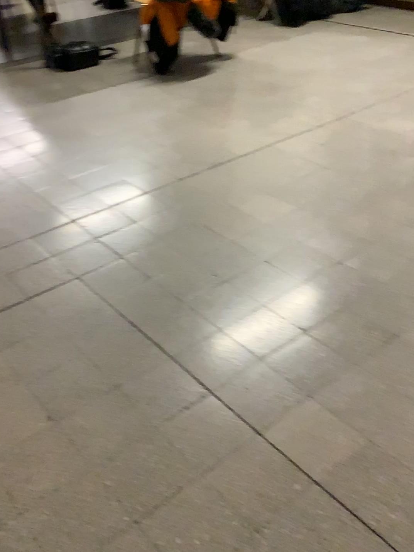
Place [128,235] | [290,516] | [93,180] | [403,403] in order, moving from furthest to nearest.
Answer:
1. [93,180]
2. [128,235]
3. [403,403]
4. [290,516]

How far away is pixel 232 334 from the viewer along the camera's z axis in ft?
6.60

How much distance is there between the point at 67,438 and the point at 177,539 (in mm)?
434

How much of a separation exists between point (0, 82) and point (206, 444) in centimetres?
375

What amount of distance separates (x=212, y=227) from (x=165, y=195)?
372mm

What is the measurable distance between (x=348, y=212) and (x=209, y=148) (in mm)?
965

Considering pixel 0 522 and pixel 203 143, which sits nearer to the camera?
pixel 0 522

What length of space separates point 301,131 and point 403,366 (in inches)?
75.5

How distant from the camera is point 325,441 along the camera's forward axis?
164 cm

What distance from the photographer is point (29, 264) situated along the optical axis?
7.89ft

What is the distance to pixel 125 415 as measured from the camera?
68.5 inches

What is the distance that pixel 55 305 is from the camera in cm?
217

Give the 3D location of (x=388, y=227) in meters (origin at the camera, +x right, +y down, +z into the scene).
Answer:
(0.74, -0.20, 2.53)

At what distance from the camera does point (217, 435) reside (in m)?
1.67

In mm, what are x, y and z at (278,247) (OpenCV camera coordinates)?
(283, -114, 2438)

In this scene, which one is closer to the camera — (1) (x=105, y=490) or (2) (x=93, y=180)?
(1) (x=105, y=490)

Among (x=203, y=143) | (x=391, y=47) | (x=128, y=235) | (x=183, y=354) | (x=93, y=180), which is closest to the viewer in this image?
(x=183, y=354)

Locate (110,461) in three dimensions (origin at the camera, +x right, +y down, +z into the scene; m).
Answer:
(-0.25, 0.48, 1.61)

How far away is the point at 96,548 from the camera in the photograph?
4.63ft

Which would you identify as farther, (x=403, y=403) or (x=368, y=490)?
(x=403, y=403)

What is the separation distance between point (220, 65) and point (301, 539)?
3900 mm

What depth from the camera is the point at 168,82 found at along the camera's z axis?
170 inches

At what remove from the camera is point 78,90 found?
423 centimetres
